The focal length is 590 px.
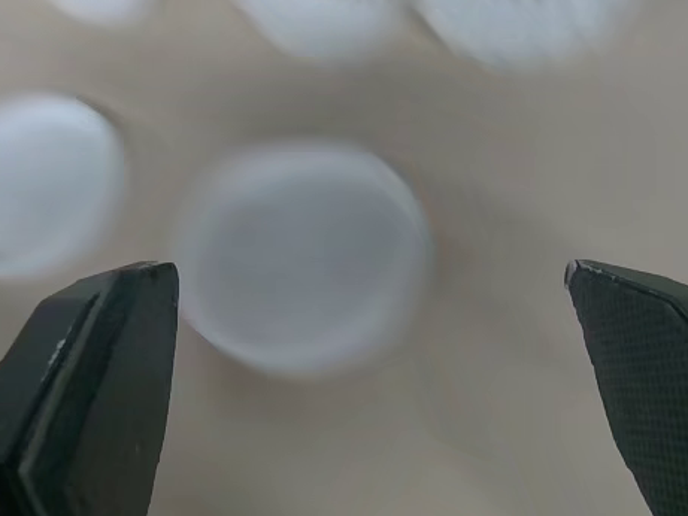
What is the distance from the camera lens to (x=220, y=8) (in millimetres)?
202

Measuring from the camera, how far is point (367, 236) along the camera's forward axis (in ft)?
0.469

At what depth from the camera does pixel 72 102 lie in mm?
194

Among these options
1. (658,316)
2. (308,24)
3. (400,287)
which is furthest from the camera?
(308,24)

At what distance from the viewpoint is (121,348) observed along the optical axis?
6.9 centimetres

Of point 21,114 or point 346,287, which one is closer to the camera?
point 346,287

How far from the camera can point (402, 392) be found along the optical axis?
12.3 centimetres

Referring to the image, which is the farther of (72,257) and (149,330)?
(72,257)

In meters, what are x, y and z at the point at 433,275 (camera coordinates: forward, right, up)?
(0.135, 0.020, -0.004)

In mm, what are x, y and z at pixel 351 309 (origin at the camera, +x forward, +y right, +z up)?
(135, 1, -12)

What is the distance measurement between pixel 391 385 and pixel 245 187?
0.225 feet

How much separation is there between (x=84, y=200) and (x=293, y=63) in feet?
0.255

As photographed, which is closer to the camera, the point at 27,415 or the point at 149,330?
the point at 27,415

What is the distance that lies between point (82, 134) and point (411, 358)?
0.431ft

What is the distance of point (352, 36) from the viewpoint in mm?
182

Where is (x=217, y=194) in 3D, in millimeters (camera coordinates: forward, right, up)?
(161, -36, 18)

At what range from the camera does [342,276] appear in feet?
0.455

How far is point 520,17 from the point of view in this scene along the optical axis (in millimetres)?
169

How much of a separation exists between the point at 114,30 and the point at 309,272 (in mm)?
135

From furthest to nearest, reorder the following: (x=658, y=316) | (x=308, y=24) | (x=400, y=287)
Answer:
1. (x=308, y=24)
2. (x=400, y=287)
3. (x=658, y=316)

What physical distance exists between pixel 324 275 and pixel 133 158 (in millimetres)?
79

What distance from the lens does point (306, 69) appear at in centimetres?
18.0

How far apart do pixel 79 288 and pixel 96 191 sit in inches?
4.28
